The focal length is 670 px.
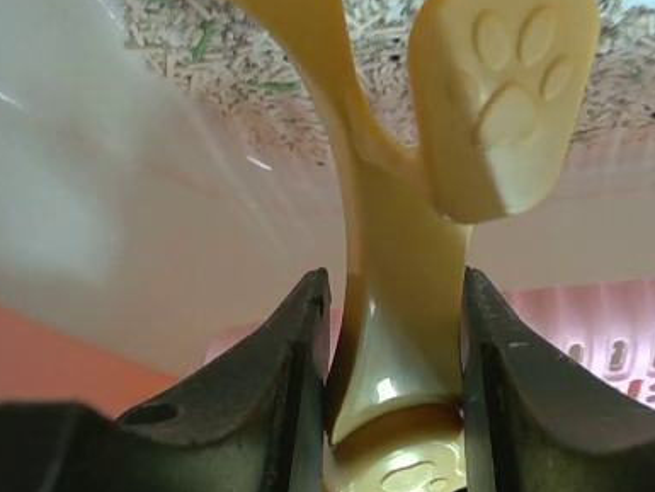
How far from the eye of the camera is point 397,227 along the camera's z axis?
0.107 metres

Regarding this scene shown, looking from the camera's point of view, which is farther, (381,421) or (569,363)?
(381,421)

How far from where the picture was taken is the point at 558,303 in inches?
6.90

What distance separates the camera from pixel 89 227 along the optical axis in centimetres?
18.2

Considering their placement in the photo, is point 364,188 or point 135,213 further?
point 135,213

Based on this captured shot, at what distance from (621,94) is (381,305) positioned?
0.136 m

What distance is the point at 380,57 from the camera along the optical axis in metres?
0.189

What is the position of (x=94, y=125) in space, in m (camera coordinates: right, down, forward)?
(-0.062, -0.033, 0.186)

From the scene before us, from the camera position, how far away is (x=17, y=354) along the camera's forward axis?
147 millimetres

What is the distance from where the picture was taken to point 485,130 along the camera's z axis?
0.270ft

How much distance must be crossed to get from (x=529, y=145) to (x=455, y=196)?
12 millimetres

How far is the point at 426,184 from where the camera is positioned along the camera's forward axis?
3.68 inches

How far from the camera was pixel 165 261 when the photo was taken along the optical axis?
21.5 centimetres

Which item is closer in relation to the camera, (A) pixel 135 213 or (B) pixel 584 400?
(B) pixel 584 400

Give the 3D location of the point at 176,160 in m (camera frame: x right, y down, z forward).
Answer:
(-0.048, -0.027, 0.218)

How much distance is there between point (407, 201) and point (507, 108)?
0.090 feet

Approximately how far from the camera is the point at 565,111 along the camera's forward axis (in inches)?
3.29

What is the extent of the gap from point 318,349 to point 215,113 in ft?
0.435

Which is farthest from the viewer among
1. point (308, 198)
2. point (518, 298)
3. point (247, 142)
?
point (308, 198)

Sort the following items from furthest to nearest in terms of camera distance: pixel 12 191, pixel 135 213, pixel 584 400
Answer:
pixel 135 213, pixel 12 191, pixel 584 400

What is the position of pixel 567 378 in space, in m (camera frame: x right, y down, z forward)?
(0.032, 0.018, 0.088)

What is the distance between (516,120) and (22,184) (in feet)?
0.401
